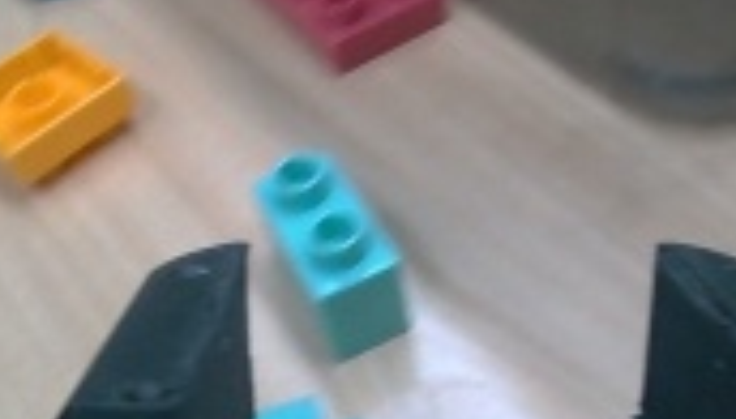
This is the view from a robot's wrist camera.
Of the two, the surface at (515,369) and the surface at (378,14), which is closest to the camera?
the surface at (515,369)

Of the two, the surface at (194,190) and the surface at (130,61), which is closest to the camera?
the surface at (194,190)

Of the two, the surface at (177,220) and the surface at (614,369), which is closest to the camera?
the surface at (614,369)

